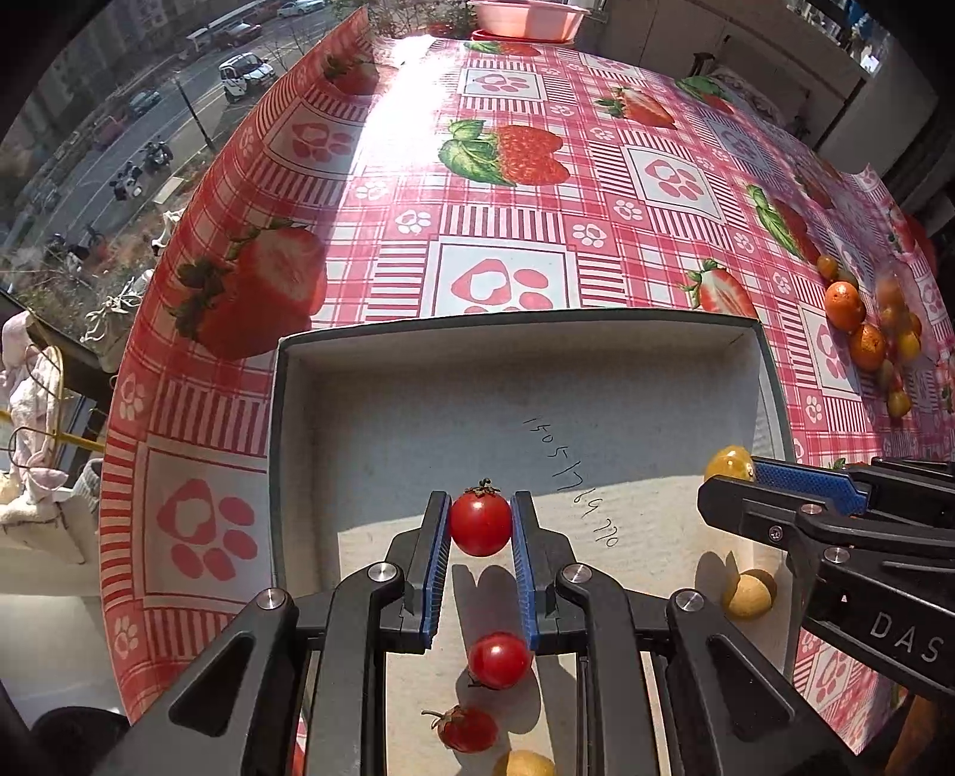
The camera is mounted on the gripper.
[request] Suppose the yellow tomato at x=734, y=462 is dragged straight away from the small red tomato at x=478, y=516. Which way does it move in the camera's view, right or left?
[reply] right
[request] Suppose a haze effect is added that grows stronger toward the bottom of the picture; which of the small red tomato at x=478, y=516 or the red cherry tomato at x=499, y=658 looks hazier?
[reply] the red cherry tomato
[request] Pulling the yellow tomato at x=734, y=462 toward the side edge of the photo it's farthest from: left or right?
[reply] left
